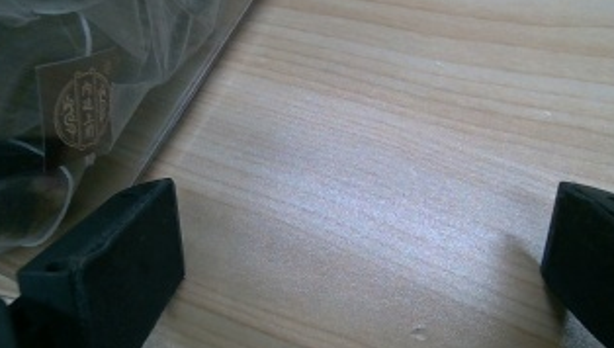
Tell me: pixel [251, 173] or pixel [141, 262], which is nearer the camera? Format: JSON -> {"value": "pixel [141, 262]"}
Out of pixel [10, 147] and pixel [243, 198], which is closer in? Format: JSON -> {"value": "pixel [10, 147]"}
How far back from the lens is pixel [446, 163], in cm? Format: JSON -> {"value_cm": 11.0}
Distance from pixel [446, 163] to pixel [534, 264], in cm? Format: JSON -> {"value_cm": 3.2}
